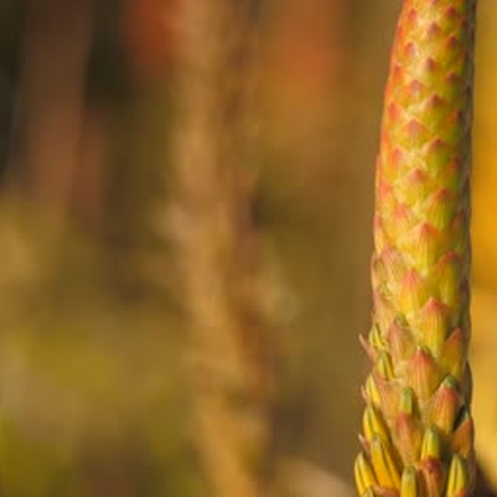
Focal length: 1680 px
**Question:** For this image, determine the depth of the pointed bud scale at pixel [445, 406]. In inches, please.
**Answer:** ~17.4 inches

